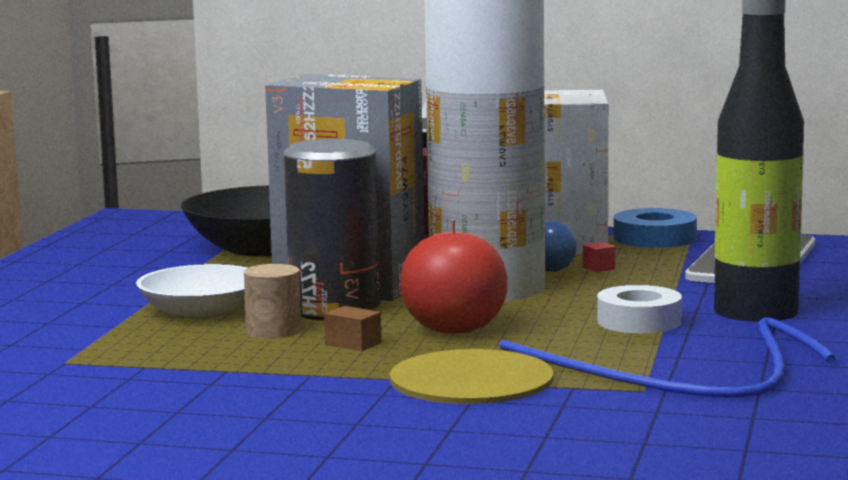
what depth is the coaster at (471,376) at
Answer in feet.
Estimated at 3.6ft.
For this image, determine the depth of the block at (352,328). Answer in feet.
Maybe 3.9ft.
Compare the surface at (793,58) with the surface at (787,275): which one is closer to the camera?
It's the surface at (787,275).
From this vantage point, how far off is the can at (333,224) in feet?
I'd say 4.1ft.
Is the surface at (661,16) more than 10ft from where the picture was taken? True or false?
false
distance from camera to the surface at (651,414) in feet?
That's 3.4ft.
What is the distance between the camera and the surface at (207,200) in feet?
Around 5.0ft.
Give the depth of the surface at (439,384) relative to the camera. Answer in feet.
Approximately 3.6ft.
